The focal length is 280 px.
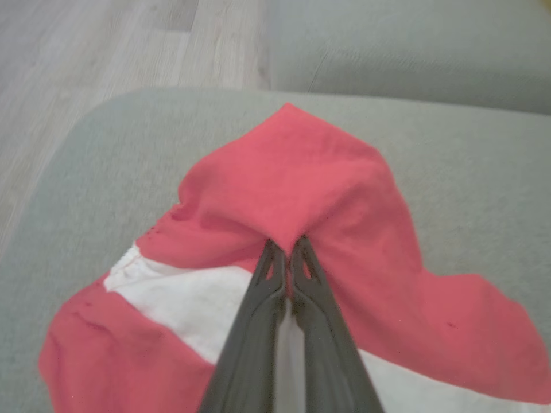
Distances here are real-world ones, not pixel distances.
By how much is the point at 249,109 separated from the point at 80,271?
191 mm

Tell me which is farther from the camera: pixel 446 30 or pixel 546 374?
pixel 446 30

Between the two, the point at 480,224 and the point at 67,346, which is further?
the point at 480,224

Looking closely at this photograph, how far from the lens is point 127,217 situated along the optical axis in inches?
7.88

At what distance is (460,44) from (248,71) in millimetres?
619

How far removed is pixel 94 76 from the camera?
820 mm

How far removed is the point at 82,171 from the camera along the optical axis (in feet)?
0.747

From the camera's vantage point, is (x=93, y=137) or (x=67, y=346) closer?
(x=67, y=346)

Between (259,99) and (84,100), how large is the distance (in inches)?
28.44

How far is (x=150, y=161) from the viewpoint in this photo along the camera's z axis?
22.9 centimetres

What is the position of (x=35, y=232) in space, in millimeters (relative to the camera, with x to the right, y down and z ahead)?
(-171, 19, 200)

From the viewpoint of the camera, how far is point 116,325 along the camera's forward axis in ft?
0.452

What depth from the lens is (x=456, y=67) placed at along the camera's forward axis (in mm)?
405

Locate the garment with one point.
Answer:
(293, 172)

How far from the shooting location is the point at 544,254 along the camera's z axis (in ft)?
0.624

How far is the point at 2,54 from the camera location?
2.776ft

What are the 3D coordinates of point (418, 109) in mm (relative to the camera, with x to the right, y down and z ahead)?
(147, -100, 284)

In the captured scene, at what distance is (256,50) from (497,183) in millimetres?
905
